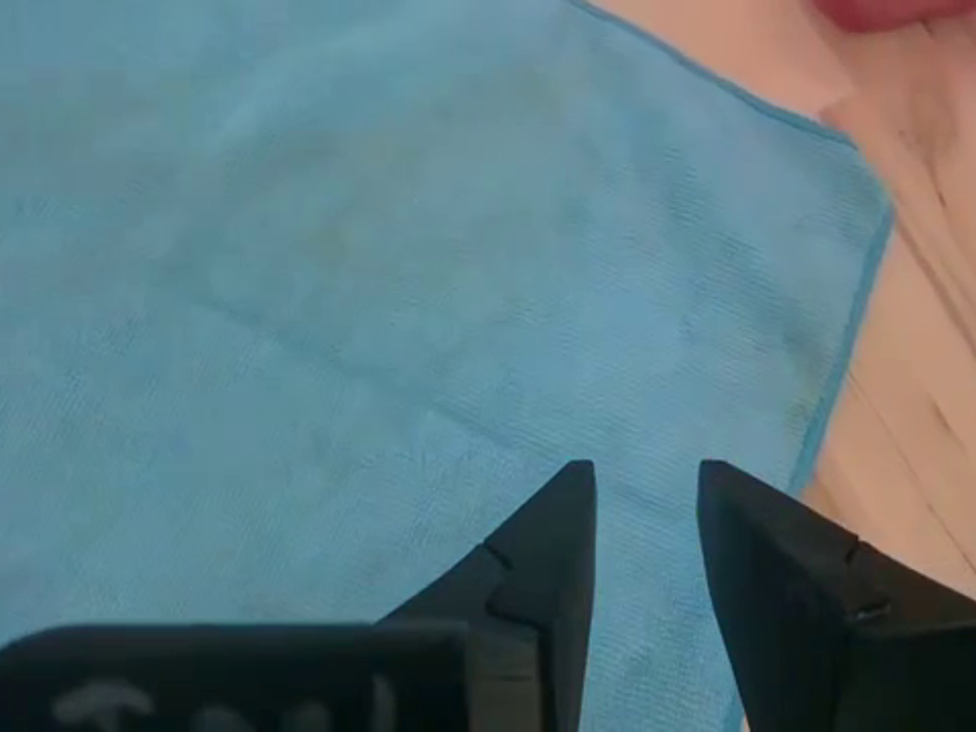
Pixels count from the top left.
With 20 cm more along my pointing direction, would I still be short of the light blue towel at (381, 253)? (Y/N)
N.

Left or right: where is the light blue towel relative to the jaws?
left

